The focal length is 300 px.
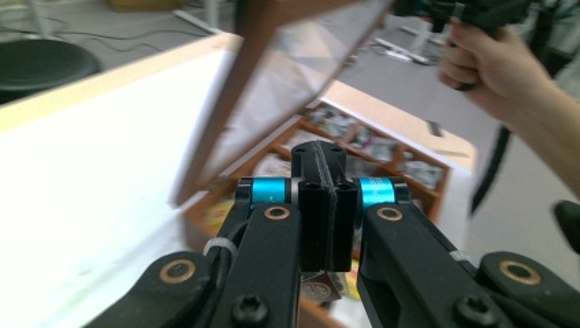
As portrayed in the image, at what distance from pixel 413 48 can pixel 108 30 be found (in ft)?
7.825

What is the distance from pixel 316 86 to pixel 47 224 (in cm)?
30.2

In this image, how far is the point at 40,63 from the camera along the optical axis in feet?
2.678

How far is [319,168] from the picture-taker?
3.80 inches

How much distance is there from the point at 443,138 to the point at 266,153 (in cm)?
39.0

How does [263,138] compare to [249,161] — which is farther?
[263,138]

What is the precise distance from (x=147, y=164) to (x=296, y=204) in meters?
0.306

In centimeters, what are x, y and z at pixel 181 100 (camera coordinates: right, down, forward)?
(-16.3, -9.5, 44.4)

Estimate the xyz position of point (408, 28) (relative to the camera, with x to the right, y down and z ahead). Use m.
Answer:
(1.254, -1.445, 3.136)

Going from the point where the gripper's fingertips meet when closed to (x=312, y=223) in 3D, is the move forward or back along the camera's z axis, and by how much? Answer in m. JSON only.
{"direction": "back", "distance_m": 0.025}

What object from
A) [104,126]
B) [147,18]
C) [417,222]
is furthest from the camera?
[147,18]

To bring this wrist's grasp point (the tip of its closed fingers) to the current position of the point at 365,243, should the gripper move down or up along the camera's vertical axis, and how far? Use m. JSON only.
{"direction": "down", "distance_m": 0.019}

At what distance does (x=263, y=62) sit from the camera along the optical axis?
0.532 ft

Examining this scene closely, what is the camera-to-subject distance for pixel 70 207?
28.8 cm

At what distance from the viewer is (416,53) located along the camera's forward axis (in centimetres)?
261.3

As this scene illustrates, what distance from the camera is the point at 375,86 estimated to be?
208.5 cm

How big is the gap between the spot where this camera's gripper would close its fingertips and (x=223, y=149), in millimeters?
132

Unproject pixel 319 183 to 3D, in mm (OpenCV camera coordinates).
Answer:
(9, 6, 87)

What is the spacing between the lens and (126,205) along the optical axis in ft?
0.987

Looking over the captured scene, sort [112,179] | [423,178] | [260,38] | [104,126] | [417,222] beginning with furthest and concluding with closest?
[104,126], [423,178], [112,179], [260,38], [417,222]

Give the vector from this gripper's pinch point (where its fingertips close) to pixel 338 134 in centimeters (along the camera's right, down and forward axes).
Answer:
(5.1, -3.9, 26.2)

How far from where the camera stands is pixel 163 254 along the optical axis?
273 millimetres

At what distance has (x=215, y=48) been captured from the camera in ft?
1.939

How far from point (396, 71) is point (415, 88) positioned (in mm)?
228

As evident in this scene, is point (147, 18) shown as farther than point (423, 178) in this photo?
Yes

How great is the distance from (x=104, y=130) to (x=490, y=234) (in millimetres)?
1508

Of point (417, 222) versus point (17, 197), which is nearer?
point (417, 222)
